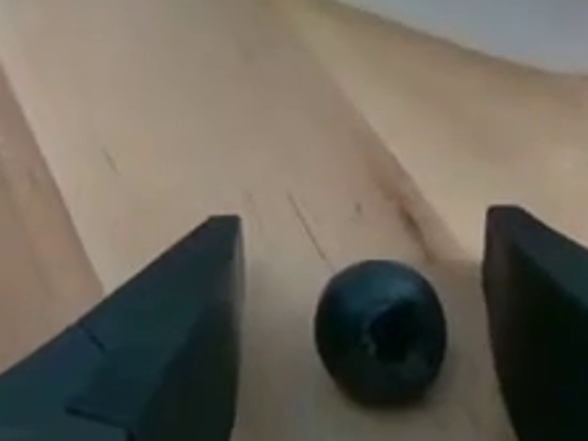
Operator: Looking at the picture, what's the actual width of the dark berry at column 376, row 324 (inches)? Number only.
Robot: 0.6
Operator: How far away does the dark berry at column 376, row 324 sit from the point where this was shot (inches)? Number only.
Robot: 3.9
